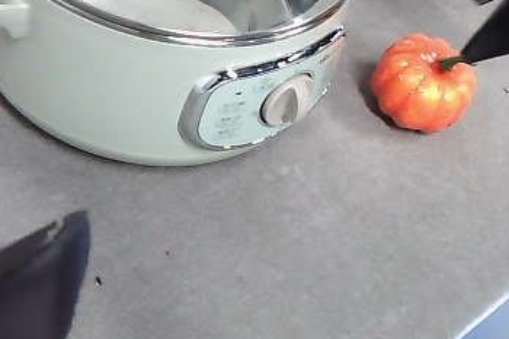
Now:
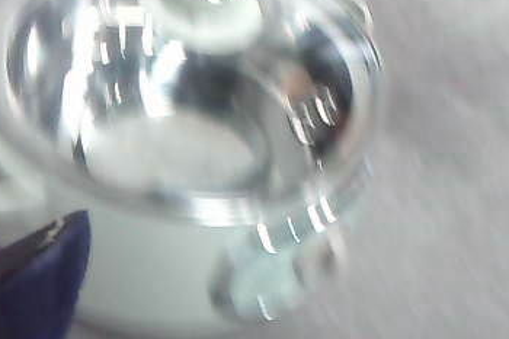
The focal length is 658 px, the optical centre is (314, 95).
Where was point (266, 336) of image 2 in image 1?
[233, 178]
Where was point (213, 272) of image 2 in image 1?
[180, 100]
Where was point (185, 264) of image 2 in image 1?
[155, 88]
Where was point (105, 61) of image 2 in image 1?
out of view
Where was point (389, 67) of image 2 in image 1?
out of view
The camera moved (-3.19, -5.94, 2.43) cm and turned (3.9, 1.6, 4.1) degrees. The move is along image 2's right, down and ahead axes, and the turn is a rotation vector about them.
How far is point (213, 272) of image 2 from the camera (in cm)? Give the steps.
Same point in image 1: (180, 100)
Lens distortion: small
With the camera's turn undone = (180, 100) rotated by (-3.9, -1.6, -4.1) degrees = (163, 155)
Disparity in y = 155 - 272 = -117 px
Pixels from centre = 155 - 95 = 60 px
Depth = (focal length * move down - pixels from centre * move ahead) / disparity = (658 * (-5.94) - 60 * 2.43) / (-117) = (-3908.52 - 145.8) / (-117) = -4054.32 / (-117) = 34.7 cm
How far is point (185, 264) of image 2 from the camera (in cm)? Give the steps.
Same point in image 1: (155, 88)
Lens distortion: small
With the camera's turn undone = (155, 88) rotated by (-3.9, -1.6, -4.1) degrees = (137, 145)
Disparity in y = 145 - 264 = -119 px
Pixels from centre = 145 - 95 = 50 px
Depth = (focal length * move down - pixels from centre * move ahead) / disparity = (658 * (-5.94) - 50 * 2.43) / (-119) = (-3908.52 - 121.5) / (-119) = -4030.02 / (-119) = 33.9 cm
